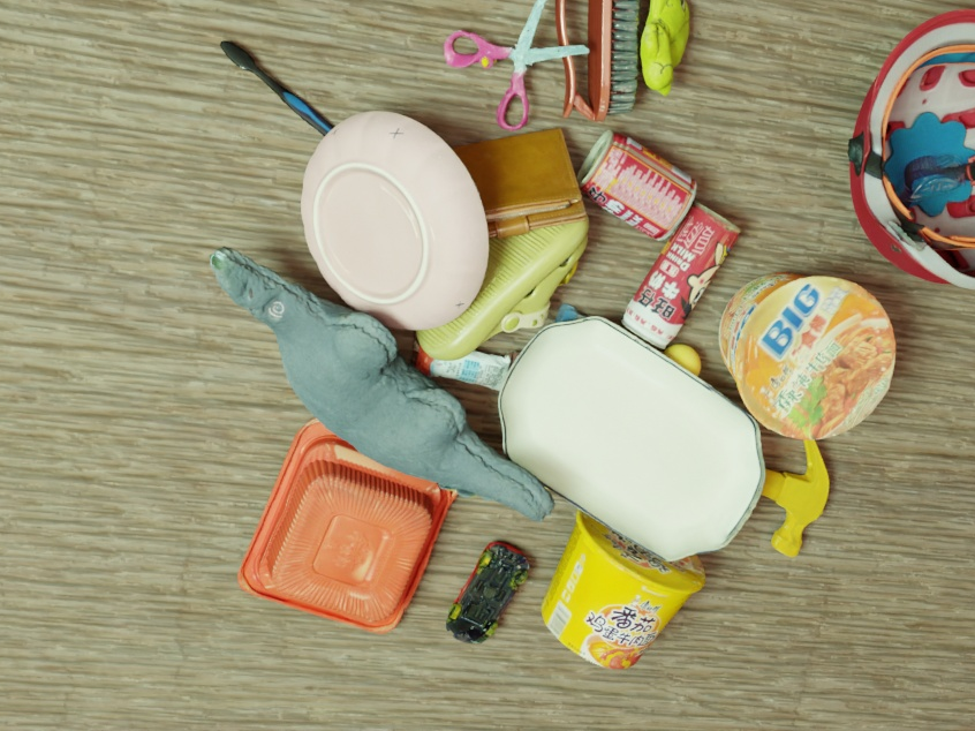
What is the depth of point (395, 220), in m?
0.870
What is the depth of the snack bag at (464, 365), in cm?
98.8
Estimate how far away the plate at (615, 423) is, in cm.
98.6
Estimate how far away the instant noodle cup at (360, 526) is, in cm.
98.1
